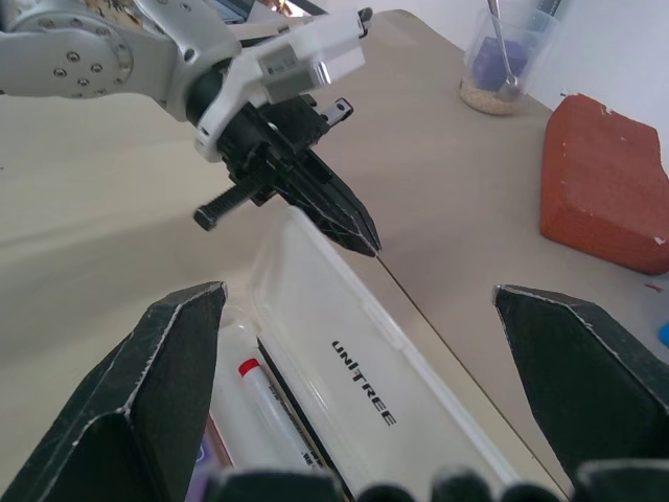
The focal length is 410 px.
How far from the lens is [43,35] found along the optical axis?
0.193 meters

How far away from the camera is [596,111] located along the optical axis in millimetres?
511

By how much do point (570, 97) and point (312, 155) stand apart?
447 mm

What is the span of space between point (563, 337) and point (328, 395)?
0.193 metres

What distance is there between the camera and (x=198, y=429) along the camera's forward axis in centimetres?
7.9

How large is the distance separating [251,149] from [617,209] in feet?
1.155

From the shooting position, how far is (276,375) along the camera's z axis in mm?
269

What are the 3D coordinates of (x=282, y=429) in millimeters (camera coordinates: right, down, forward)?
(-28, 108, 251)

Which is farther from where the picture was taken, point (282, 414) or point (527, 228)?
point (527, 228)

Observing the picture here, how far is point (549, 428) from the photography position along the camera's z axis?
0.262 ft

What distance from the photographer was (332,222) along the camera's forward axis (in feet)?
0.810

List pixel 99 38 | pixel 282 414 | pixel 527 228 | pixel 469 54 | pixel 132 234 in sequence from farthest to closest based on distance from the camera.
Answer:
pixel 469 54 > pixel 527 228 > pixel 132 234 > pixel 282 414 > pixel 99 38

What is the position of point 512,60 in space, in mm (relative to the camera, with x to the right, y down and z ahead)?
(229, -239, 514)

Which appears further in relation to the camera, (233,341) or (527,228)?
(527,228)

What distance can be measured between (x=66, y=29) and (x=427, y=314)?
11.30 inches

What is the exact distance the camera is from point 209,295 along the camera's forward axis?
8.8 cm

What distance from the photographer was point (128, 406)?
0.057 metres

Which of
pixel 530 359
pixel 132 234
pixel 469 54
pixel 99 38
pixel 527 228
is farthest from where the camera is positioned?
pixel 469 54

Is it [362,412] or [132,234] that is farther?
[132,234]

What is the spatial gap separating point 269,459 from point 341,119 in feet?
0.694

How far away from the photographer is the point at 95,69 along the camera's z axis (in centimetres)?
21.5

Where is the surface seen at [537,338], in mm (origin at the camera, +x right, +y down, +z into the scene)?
(42, 18, 83)
